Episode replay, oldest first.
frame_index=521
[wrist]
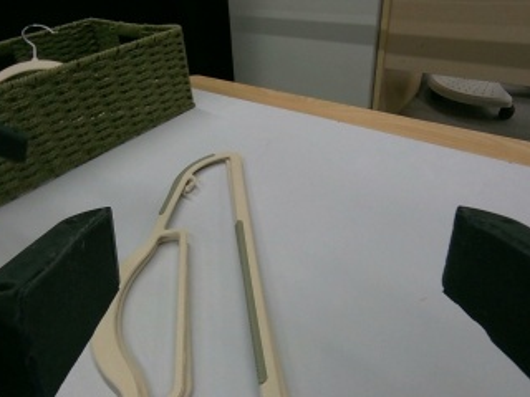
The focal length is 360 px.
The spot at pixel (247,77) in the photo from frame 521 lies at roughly 1.81 m from the camera.
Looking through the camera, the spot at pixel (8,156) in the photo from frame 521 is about 0.27 m away.
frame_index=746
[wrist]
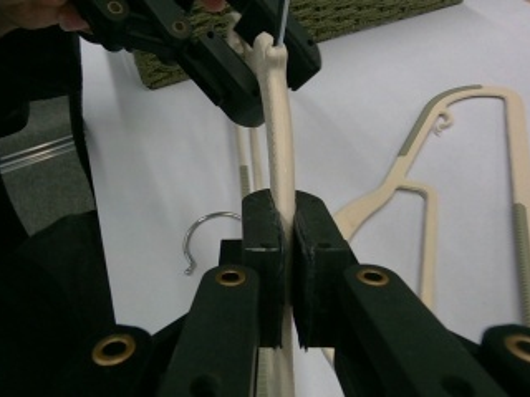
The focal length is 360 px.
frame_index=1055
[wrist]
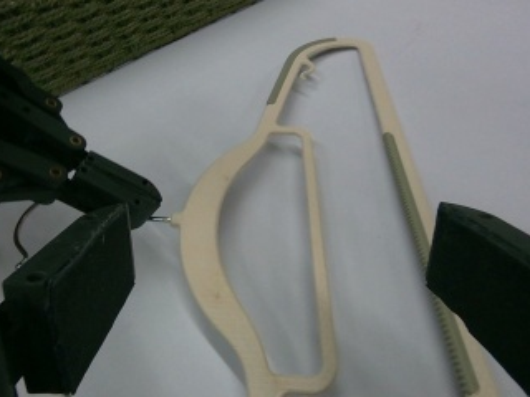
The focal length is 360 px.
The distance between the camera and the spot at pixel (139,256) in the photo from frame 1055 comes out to 0.20 m.
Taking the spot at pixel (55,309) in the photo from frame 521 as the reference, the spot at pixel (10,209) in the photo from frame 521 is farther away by 0.32 m.
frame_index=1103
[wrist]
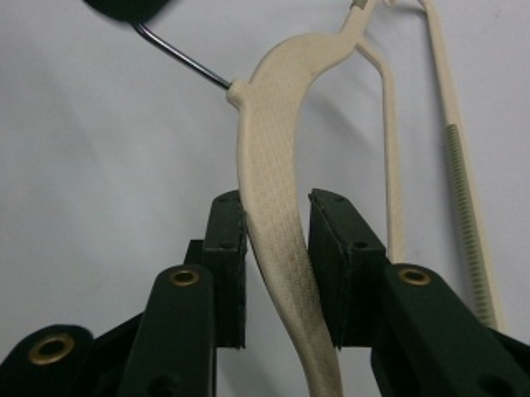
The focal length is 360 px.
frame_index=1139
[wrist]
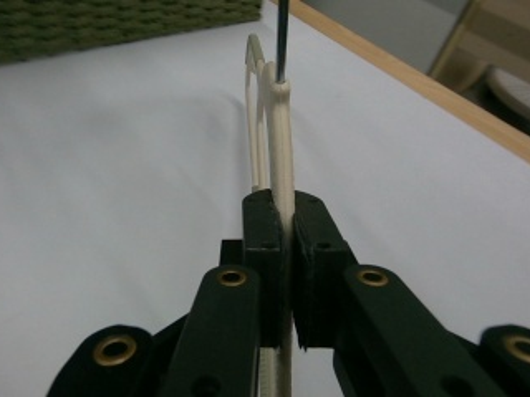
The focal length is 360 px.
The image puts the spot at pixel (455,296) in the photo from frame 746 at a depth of 0.21 m.
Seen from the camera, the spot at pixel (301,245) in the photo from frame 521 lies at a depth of 0.31 m.
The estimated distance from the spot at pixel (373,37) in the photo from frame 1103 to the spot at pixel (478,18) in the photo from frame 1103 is 0.10 m.
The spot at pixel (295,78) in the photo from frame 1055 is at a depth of 0.29 m.
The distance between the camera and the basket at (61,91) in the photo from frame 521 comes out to 0.41 m.
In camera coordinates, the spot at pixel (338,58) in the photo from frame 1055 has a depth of 0.31 m.
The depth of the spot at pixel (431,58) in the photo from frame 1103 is 0.24 m.
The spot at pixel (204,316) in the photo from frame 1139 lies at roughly 0.06 m from the camera.
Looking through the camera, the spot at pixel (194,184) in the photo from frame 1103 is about 0.16 m away.
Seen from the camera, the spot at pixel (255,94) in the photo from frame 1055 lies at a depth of 0.29 m.
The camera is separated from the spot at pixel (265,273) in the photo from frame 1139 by 0.08 m.
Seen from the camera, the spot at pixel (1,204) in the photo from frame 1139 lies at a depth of 0.22 m.
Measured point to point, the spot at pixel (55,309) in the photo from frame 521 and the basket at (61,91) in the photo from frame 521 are 0.42 m apart.
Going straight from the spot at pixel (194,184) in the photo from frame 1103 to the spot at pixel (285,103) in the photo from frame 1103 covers 0.08 m.
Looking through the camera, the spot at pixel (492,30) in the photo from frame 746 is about 0.38 m away.
